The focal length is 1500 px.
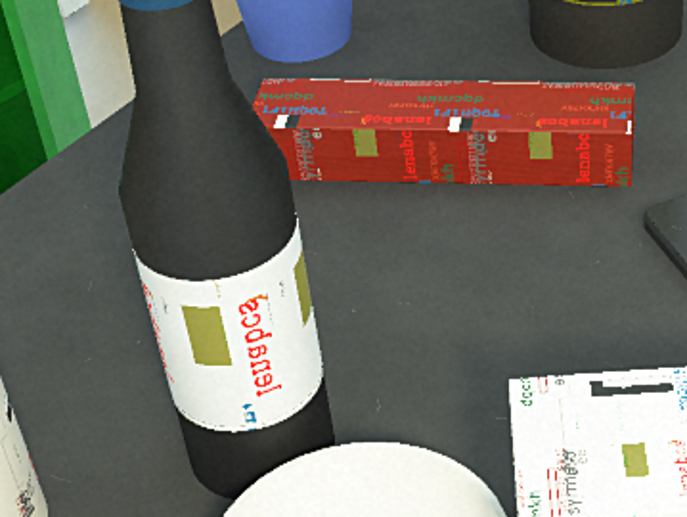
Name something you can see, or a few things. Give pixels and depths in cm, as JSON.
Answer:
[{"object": "bottle", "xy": [213, 224], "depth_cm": 51.9}, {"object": "box", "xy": [452, 131], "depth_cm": 73.5}]

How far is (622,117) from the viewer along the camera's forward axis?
2.383ft

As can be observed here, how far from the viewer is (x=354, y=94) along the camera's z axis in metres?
0.768

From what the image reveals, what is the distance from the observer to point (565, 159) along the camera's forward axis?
0.733 meters

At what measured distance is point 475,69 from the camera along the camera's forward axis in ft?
2.747

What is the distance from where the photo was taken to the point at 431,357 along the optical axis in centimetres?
65.8

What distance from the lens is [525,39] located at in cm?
85.7

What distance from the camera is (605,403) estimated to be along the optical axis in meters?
0.523

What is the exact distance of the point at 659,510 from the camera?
482 mm
